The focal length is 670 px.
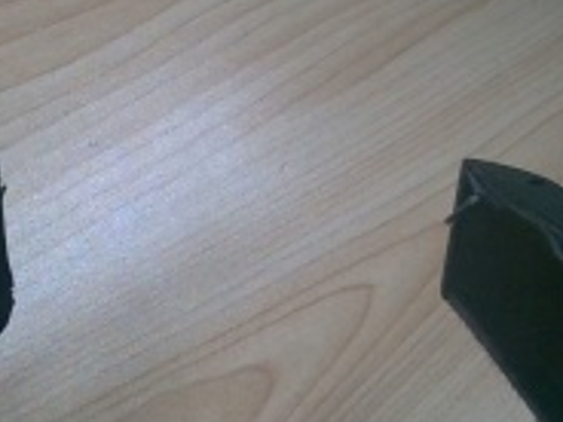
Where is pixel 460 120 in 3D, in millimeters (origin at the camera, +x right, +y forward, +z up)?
(58, 231, 30)

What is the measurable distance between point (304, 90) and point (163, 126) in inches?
1.95

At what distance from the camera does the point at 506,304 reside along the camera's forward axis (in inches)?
3.93

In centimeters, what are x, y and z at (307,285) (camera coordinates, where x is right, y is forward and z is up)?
(0.6, 18.3, -2.0)

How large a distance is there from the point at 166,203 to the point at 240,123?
3.6cm

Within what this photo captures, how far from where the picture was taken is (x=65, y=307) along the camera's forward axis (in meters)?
0.154

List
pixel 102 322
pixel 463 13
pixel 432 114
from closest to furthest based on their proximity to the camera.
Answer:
pixel 102 322
pixel 432 114
pixel 463 13

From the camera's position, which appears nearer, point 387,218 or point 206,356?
point 206,356

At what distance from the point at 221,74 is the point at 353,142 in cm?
4.5

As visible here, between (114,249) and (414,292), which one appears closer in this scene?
(114,249)

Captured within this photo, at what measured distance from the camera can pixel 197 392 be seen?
0.520 ft

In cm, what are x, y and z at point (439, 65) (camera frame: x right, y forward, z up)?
(5.3, 23.8, 5.0)

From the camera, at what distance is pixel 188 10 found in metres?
0.206

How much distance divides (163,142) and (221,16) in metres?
0.052

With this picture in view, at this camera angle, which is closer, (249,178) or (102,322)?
(102,322)

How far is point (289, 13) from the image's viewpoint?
22.2 centimetres

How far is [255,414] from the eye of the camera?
162 millimetres

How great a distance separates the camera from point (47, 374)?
0.146 m

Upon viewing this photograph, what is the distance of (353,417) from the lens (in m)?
0.172

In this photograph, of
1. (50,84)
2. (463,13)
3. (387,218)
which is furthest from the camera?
(463,13)

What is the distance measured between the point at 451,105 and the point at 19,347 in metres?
0.159

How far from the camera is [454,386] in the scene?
0.616 ft

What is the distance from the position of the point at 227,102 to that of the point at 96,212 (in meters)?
0.055
